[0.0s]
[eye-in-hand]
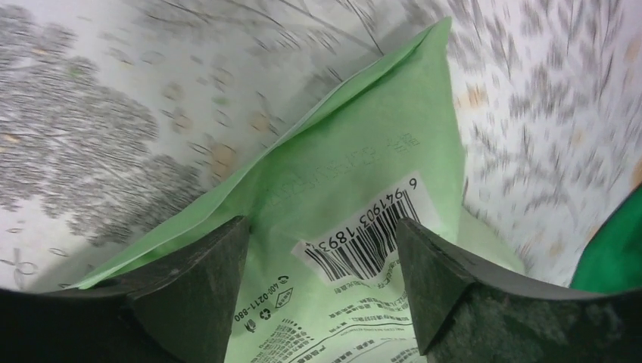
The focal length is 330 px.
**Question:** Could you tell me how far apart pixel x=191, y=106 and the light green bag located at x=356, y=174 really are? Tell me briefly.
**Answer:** 8.2 cm

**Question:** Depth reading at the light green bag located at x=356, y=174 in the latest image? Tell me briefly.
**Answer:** The depth is 14.8 cm.

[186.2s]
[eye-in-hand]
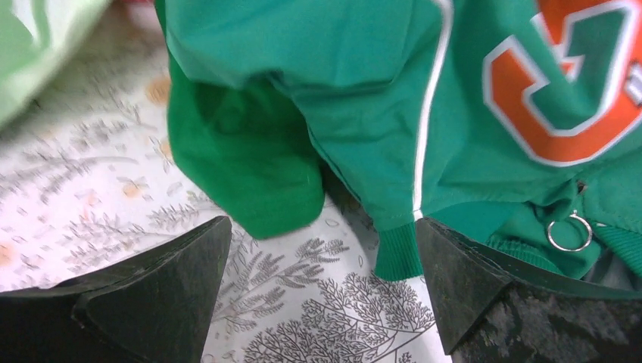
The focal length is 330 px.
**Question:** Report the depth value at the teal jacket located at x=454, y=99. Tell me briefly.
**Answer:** 16.0 cm.

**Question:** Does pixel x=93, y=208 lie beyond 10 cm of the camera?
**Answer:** yes

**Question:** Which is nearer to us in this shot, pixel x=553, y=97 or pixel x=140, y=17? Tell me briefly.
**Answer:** The closer one is pixel x=553, y=97.

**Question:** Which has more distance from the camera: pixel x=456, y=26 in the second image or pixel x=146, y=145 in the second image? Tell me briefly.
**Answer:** It's pixel x=146, y=145 in the second image.

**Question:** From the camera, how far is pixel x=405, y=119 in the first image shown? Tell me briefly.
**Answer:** About 15.1 cm from the camera.

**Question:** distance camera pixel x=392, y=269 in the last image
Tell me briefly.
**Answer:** About 17.2 cm from the camera.

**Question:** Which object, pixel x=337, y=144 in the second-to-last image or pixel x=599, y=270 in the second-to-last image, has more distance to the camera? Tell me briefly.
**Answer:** Pixel x=599, y=270 in the second-to-last image, I'd say.

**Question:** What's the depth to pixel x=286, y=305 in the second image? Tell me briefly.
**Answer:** Pixel x=286, y=305 in the second image sits about 19.0 cm away.

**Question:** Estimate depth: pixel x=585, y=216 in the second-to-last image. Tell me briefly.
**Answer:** It's 25.8 cm away.

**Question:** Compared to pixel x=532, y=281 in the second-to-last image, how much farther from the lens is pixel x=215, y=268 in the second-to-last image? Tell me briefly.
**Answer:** 2.9 cm behind.

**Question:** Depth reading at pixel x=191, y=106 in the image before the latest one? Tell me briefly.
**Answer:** Estimated at 15.1 cm.

